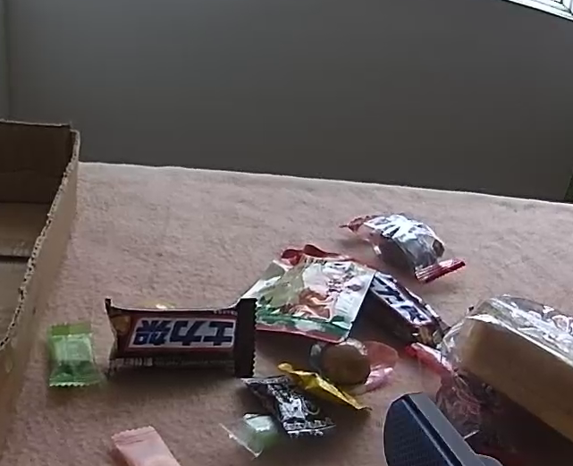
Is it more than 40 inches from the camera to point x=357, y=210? no
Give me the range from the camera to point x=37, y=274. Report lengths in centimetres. ~23.0 centimetres
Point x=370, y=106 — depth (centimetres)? ~91.7 centimetres
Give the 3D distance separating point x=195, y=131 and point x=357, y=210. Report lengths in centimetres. ~49.8 centimetres
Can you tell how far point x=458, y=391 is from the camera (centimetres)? ~24.8 centimetres
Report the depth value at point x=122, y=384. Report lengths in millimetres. ~250 millimetres
